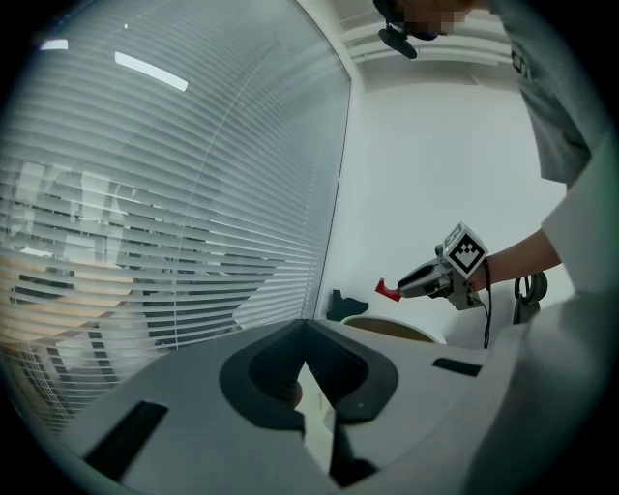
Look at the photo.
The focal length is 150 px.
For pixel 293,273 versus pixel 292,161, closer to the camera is pixel 292,161.
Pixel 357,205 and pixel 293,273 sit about 63.8 cm from each other.
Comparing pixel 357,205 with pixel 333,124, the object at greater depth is pixel 357,205.
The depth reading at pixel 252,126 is 31.3 cm.
